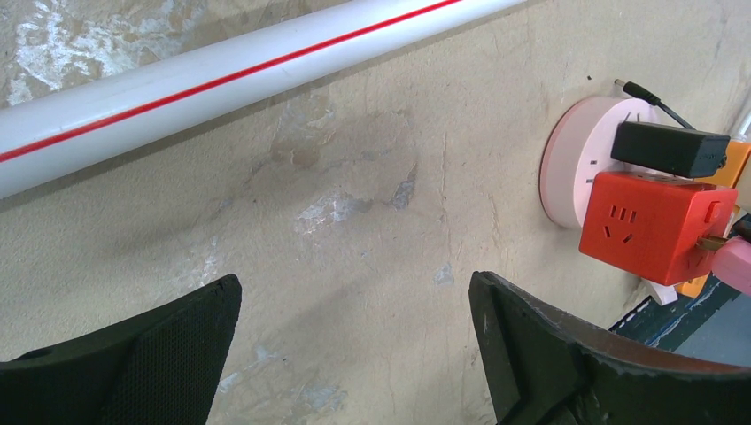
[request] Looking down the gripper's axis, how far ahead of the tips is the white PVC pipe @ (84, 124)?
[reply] 24 millimeters
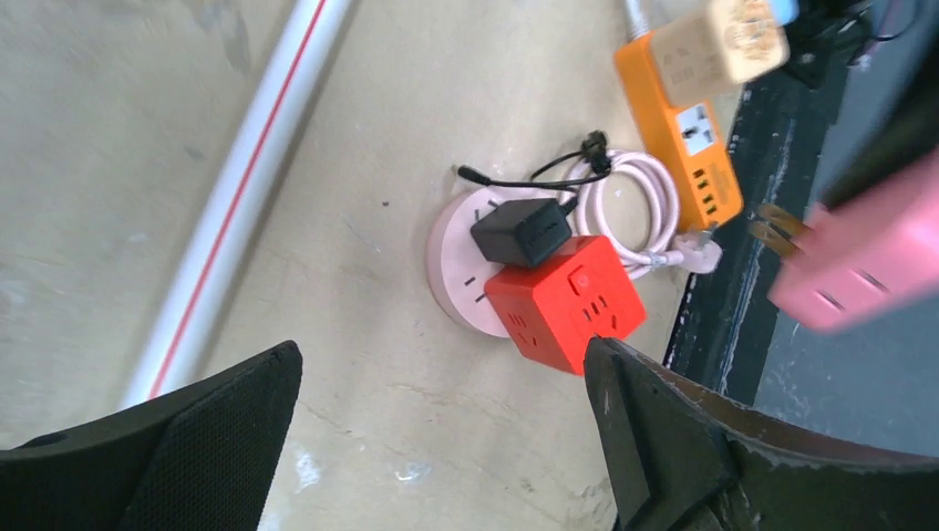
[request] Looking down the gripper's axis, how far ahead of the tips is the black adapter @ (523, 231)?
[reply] 101 millimeters
